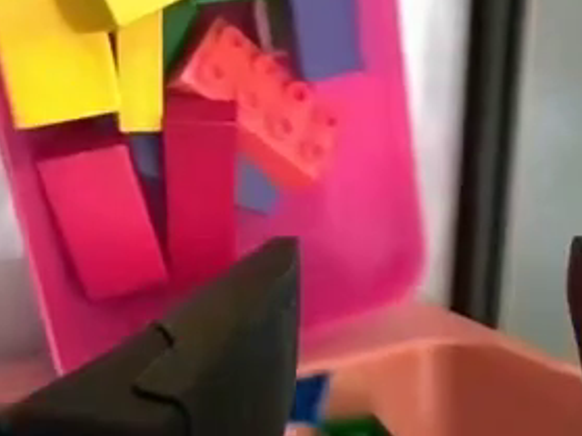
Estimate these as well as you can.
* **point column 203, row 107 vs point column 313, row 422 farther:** point column 313, row 422
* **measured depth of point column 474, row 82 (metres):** 0.31
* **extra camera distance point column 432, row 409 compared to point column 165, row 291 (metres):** 0.07
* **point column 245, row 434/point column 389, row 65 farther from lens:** point column 389, row 65
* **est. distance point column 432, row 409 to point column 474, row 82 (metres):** 0.16
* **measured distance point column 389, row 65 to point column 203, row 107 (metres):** 0.07
